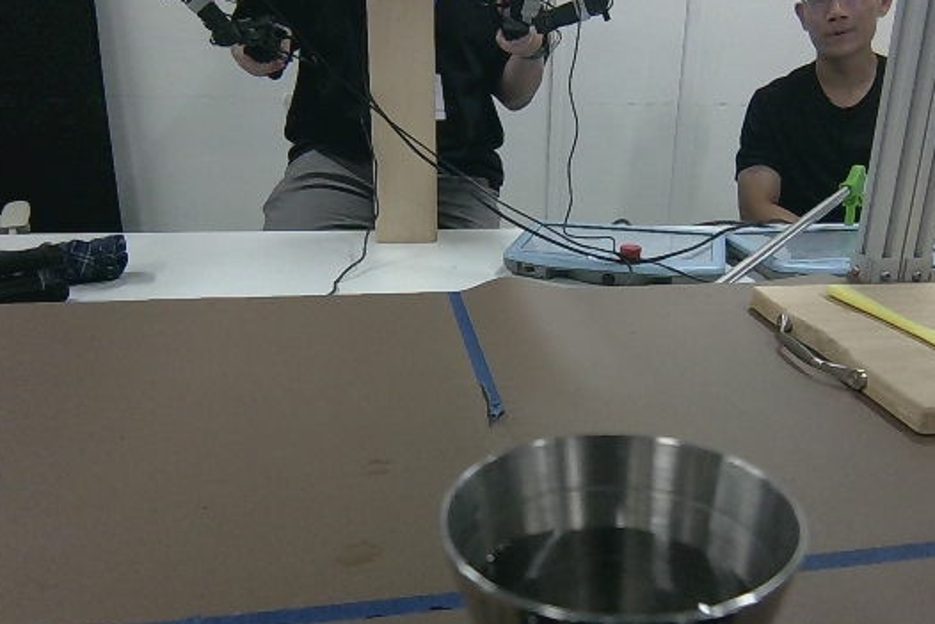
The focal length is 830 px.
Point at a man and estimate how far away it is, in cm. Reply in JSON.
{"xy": [809, 121], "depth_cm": 185.3}
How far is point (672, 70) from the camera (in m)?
2.569
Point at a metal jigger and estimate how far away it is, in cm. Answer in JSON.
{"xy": [623, 564], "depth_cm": 13.4}
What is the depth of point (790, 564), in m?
0.107
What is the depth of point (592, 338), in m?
0.600
